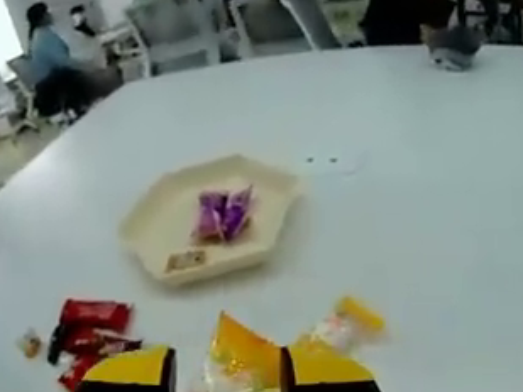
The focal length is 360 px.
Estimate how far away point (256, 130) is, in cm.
61.3
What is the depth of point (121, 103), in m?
0.98
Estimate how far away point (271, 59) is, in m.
0.97
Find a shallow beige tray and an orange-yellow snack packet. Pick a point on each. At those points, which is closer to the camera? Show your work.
Shallow beige tray: at (158, 228), depth ≈ 44.2 cm
Orange-yellow snack packet: at (244, 359), depth ≈ 12.4 cm
Comparison: 12.4 < 44.2
Closer to the camera: orange-yellow snack packet
